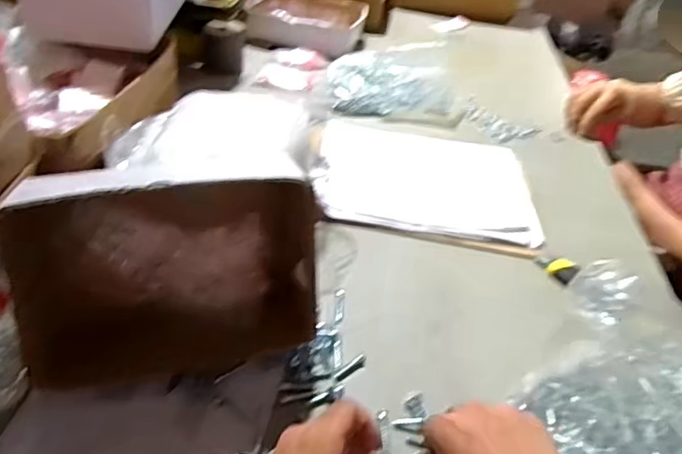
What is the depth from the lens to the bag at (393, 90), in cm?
98.2
